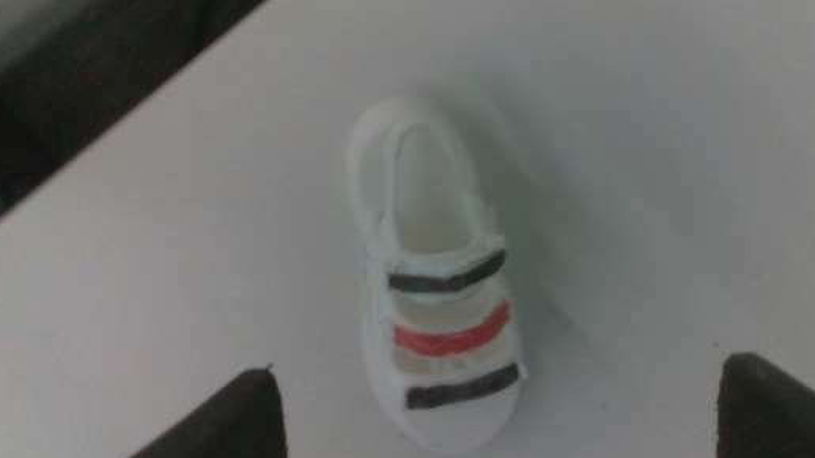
Euclidean distance, fingertips → the shoe at (436, 301)? Report lengths in cm. Tell me briefly. Close to 13.8 cm.
